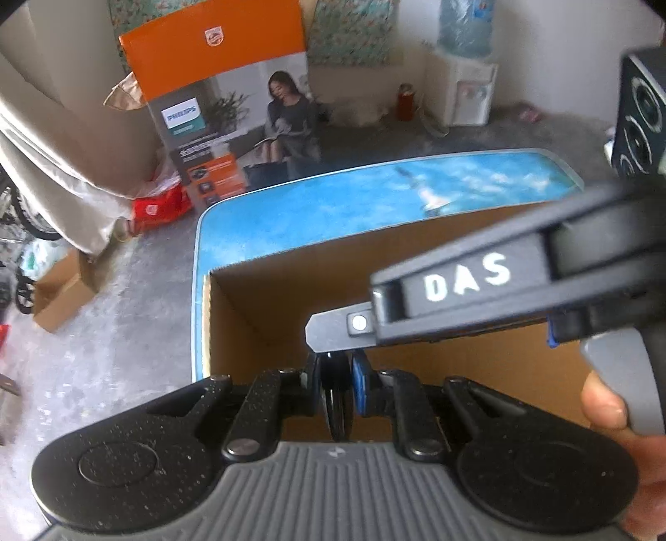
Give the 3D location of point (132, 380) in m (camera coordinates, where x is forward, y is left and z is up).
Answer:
(0.731, 0.581, -0.277)

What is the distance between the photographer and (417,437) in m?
0.062

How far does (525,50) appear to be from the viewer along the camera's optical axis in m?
1.094

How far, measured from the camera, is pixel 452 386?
0.088 meters

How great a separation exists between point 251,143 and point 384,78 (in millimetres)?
895

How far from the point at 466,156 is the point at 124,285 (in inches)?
42.75

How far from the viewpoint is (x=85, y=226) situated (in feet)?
2.918

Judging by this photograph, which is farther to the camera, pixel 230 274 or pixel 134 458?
pixel 230 274

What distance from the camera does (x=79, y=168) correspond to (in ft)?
2.255

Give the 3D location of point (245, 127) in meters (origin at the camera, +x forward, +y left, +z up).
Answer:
(0.766, 0.249, 0.440)

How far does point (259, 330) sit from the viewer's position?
0.250 metres

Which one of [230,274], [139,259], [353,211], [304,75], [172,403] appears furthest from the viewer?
[139,259]

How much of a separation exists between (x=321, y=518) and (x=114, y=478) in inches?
1.62

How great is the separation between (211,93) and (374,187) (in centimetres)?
58.7

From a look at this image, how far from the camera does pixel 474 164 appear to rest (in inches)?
15.72

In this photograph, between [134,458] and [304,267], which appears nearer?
[134,458]

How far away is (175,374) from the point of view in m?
0.739

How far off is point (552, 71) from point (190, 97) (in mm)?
1947

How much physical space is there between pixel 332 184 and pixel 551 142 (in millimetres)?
1598

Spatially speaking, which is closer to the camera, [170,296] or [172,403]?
[172,403]

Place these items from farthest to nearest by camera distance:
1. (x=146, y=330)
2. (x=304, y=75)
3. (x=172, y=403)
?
(x=146, y=330), (x=304, y=75), (x=172, y=403)

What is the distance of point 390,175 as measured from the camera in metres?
0.390

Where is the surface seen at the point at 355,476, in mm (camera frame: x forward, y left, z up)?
(52, -4, -37)
